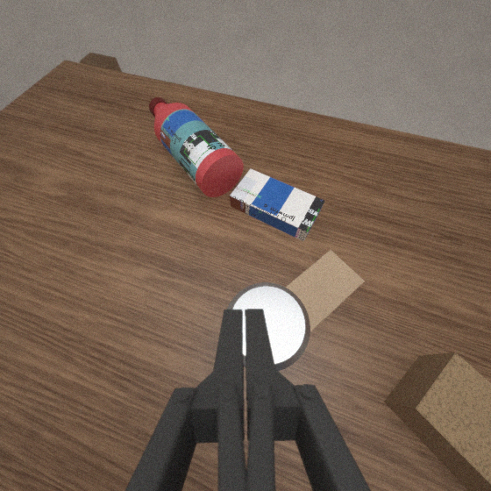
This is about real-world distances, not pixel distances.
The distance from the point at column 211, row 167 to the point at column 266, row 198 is 8.1 cm.
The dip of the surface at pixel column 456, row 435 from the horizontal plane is 0°.
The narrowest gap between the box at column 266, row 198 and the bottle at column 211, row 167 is 0.7 cm.
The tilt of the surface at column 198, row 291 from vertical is 90°.
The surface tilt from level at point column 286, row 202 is 0°.
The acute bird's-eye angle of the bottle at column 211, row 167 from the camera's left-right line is 53°.
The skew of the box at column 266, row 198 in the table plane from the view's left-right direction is 30°.
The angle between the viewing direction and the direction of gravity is 27°.
